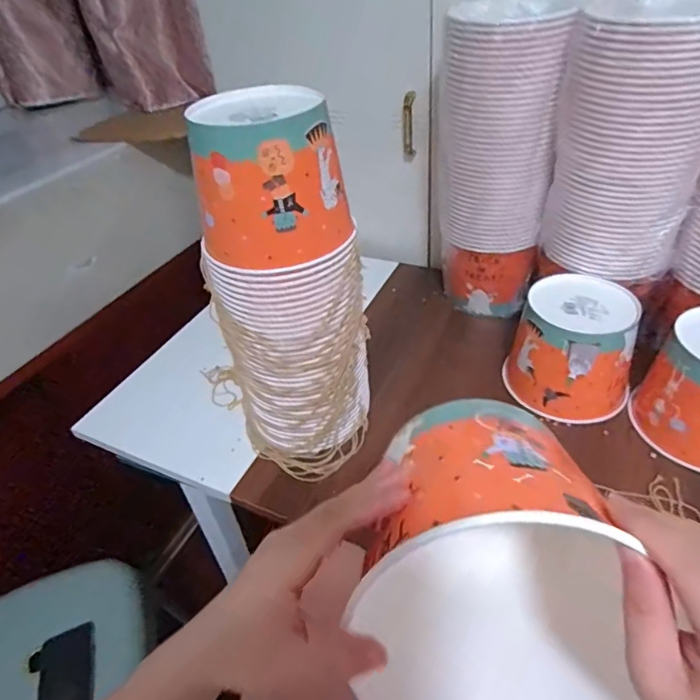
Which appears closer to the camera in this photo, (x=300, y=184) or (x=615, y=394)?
(x=300, y=184)

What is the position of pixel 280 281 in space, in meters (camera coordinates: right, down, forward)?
(-0.071, -0.071, 0.511)

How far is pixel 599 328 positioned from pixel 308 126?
42.1cm

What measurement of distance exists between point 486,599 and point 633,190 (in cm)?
53.8

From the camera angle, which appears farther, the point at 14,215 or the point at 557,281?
the point at 14,215

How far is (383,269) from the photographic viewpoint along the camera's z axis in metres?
0.98

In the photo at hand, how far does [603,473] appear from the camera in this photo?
0.62 metres

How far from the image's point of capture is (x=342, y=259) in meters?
0.52

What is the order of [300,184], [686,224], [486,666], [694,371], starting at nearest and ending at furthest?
[486,666] → [300,184] → [694,371] → [686,224]

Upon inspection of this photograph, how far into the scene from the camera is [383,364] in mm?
794

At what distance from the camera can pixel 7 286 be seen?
3.110 feet

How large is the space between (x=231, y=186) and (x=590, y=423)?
53.3 centimetres

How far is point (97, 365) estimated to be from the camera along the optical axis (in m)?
0.95

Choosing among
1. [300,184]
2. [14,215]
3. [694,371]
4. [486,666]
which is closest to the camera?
[486,666]

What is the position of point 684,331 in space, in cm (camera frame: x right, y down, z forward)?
(38.8, -2.3, 59.3)

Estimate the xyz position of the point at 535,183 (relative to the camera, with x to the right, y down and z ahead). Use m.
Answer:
(0.256, -0.231, 0.697)

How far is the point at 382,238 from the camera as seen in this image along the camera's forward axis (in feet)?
4.86

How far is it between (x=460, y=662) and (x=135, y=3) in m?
1.51

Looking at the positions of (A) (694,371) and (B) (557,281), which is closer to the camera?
(A) (694,371)

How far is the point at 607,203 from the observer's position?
647 millimetres

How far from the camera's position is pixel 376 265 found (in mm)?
976

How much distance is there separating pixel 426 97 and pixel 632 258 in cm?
43.0

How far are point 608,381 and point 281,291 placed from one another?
42.5cm
